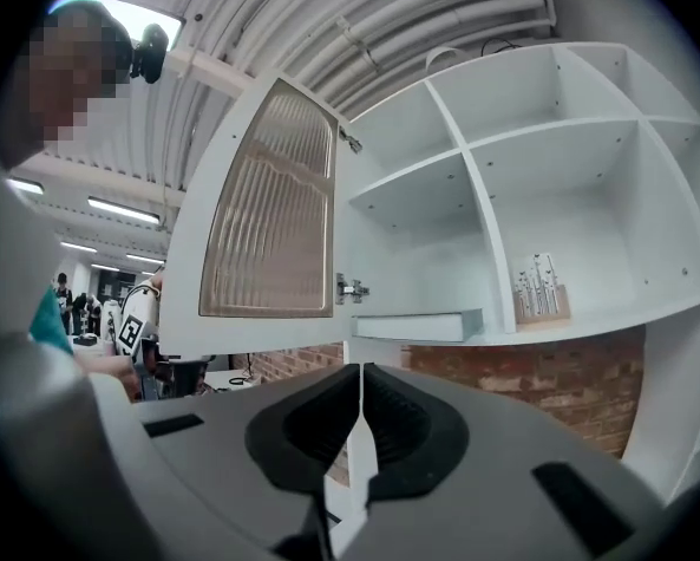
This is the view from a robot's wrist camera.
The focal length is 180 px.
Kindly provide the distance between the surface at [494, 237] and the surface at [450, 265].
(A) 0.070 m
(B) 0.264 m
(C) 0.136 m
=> B
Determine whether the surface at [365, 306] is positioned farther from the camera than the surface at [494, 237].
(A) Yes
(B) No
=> A
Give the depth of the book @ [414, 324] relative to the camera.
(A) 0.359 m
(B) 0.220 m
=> B
